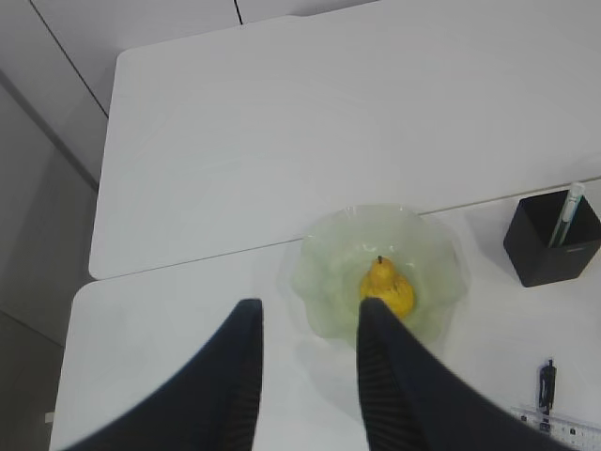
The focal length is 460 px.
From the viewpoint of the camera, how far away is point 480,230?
0.675m

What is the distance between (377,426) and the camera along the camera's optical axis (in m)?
0.096

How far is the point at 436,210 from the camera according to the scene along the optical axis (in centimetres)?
70.6

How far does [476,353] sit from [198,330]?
370 mm

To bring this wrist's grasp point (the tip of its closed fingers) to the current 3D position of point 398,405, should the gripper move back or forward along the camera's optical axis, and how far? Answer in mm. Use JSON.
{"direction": "back", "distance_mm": 42}

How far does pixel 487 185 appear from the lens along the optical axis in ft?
2.357

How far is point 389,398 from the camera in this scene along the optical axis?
8.6 cm

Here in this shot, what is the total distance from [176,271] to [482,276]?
17.65 inches

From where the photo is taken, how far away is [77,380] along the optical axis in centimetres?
63.8

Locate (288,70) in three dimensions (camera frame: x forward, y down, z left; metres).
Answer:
(0.951, -0.287, 0.024)

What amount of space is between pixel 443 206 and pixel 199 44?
67.3 cm

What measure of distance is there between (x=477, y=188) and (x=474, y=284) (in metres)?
0.165

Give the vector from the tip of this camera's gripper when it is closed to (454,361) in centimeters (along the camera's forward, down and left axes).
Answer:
(45.5, 15.5, -18.9)

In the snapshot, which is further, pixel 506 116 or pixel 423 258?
pixel 506 116

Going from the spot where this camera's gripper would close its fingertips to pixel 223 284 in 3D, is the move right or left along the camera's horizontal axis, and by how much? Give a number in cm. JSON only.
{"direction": "left", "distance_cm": 11.7}

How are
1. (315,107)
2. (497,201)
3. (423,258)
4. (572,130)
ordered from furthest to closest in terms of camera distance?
(315,107), (572,130), (497,201), (423,258)

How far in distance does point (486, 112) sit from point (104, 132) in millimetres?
988

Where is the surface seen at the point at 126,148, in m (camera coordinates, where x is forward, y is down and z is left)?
(0.892, -0.119, 0.335)

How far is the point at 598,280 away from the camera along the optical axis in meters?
0.606

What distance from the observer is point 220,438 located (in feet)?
0.210

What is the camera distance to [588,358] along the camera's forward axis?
554 millimetres

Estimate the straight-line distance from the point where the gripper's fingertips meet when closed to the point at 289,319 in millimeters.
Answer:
533

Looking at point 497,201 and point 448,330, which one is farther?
point 497,201

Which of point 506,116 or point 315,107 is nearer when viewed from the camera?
point 506,116

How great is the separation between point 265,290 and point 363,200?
0.699 feet

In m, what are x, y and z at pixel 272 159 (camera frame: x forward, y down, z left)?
(0.819, -0.092, 0.049)

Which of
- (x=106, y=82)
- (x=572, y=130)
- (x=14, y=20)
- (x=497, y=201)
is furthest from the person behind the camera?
(x=106, y=82)
